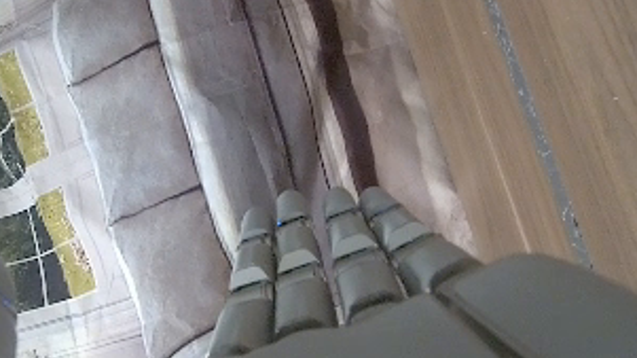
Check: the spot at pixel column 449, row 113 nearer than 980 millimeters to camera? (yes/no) yes
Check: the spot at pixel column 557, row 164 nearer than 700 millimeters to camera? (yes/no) yes
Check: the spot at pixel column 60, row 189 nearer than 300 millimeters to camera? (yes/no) no
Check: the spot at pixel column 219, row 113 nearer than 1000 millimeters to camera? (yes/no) yes
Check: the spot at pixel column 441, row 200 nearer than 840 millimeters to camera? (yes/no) yes
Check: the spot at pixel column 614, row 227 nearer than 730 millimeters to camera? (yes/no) yes
